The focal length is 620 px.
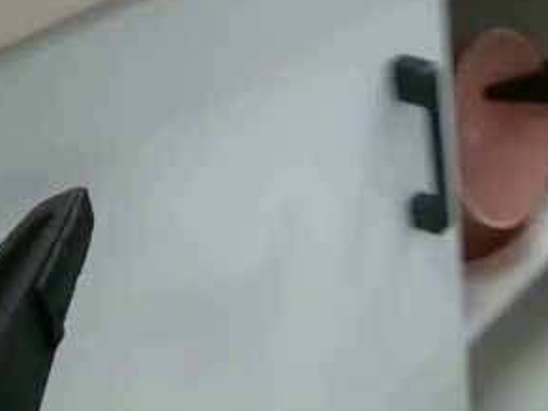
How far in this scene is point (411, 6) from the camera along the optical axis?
0.267 metres

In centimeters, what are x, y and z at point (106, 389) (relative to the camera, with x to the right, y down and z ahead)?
(-6.2, 6.9, 22.9)

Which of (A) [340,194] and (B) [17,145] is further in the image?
(A) [340,194]

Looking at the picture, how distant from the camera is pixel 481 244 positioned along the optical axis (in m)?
0.546

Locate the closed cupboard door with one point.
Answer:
[250, 273]

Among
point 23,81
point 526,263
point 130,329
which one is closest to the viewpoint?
point 23,81

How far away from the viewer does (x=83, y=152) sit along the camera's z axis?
19.6cm

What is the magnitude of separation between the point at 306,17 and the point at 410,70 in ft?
0.201

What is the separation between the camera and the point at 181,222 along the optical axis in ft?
0.745

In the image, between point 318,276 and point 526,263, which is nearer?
point 318,276

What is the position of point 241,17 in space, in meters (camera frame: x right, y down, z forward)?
(-0.011, -0.064, 0.217)

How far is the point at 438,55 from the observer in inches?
11.29

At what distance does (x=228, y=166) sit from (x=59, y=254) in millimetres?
129

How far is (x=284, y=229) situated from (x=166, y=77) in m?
0.086

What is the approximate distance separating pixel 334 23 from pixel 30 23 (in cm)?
11.8

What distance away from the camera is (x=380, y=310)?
1.061ft

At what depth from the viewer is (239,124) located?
23.0 centimetres

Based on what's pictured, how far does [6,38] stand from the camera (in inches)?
6.56
